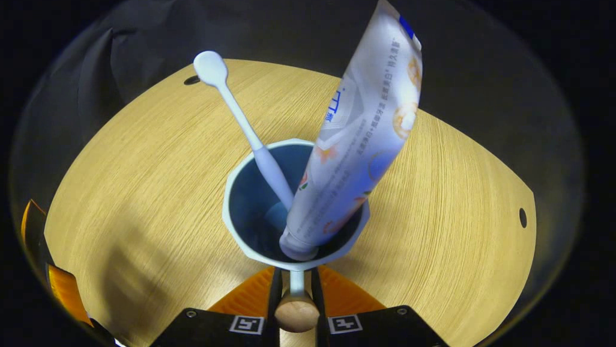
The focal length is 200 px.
Order the cup seen at (244, 202) and the wooden desktop seen at (147, 202) by distance to the camera: which is closest?
cup

For this image, determine the depth of the round wooden knob seen at (296, 314). I need it in m. Just the number.
0.071

How much distance separates the camera from point (318, 318)? I need it in m. Just the number.
0.069

How far away from the viewer does point (203, 210) sit? I need it in m. Just the number.
0.200

